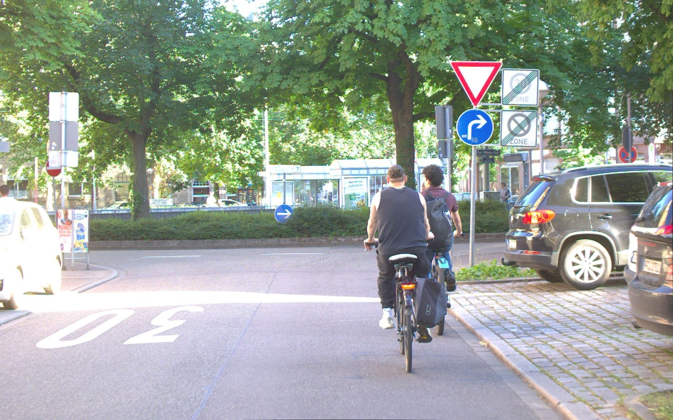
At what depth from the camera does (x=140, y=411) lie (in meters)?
8.27

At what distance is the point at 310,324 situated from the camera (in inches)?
531

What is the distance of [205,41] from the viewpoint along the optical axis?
37.1 m

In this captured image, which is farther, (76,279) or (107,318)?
(76,279)

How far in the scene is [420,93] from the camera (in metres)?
37.4

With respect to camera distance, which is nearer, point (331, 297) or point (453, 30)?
point (331, 297)

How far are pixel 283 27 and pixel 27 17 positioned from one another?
10.3 m

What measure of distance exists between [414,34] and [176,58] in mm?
9801

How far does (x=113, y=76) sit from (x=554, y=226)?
22909 millimetres

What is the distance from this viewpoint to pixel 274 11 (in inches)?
1420

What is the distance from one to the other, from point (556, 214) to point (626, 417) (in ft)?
27.6

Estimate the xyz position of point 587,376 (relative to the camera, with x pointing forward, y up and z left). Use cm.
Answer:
(946, -134, -200)

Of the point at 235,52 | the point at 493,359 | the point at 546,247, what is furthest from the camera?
the point at 235,52

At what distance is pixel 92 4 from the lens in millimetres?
31285

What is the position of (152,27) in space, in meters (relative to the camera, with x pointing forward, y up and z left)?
(36.24, 5.37, 5.48)

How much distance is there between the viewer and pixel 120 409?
27.7 ft

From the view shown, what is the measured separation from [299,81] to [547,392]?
2623 centimetres

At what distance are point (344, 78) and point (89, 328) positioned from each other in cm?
2448

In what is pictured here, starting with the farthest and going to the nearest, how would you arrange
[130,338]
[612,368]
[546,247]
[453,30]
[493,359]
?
[453,30], [546,247], [130,338], [493,359], [612,368]

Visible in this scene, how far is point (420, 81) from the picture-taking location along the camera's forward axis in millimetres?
36801

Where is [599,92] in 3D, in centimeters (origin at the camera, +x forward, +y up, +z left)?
(3931, 367, -867)

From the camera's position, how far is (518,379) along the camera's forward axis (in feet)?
31.8

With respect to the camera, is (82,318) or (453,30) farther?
(453,30)
